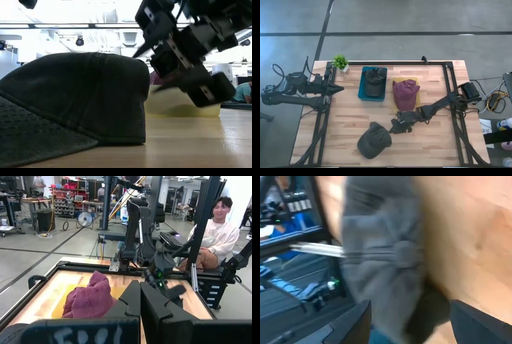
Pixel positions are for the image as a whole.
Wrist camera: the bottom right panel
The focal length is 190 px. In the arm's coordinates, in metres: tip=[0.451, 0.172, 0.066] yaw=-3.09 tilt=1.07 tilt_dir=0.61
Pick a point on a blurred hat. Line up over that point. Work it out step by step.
Blurred hat: at (381, 250)
Where the gripper would land: (488, 268)
Gap right in the picture ≈ -0.084 m
Gap up in the picture ≈ -0.025 m (measured in the arm's xy plane; from this camera angle, the point appears above the landing spot)
Picture right, in the arm's axes = (cos(yaw), sin(yaw)) = (cos(-3.09), sin(-3.09)) = (-0.999, -0.052)
Picture up, in the arm's axes = (-sin(yaw), cos(yaw)) = (0.052, -0.999)
Move = gap right * picture right + gap up * picture up = -0.084 * (-0.999, -0.052) + (-0.025) * (0.052, -0.999) = (0.083, 0.029) m
New position = tip + move = (0.451, 0.172) + (0.083, 0.029) = (0.534, 0.201) m
Distance to move = sqrt(0.083^2 + 0.029^2) = 0.088 m
Lined up already (within 0.02 m)? 0.088 >= 0.02, so no
